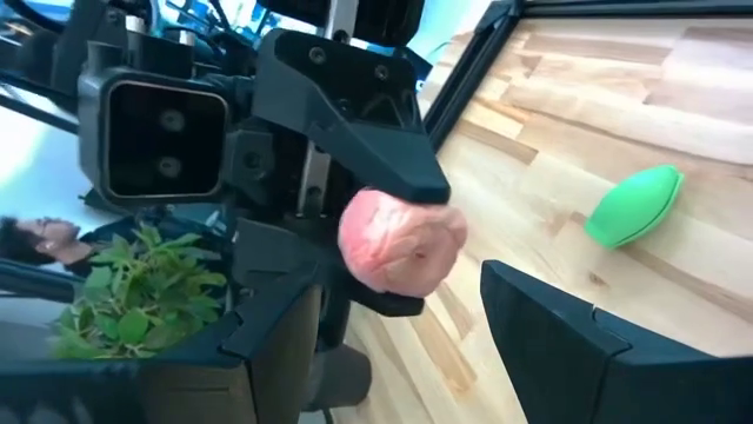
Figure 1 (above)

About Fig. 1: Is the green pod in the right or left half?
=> Right
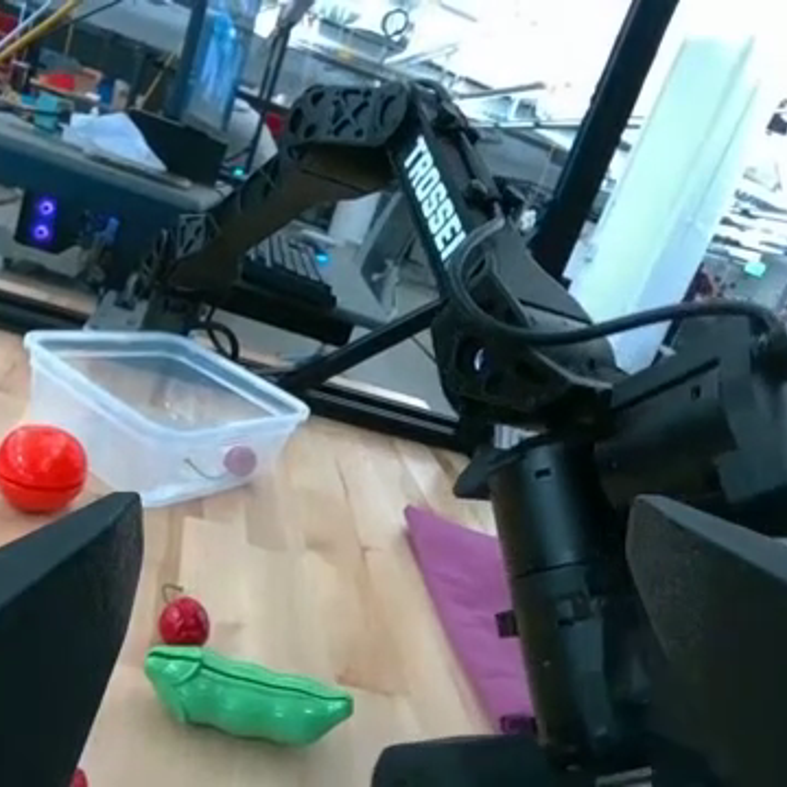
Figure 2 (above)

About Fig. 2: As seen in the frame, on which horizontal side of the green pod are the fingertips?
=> Right
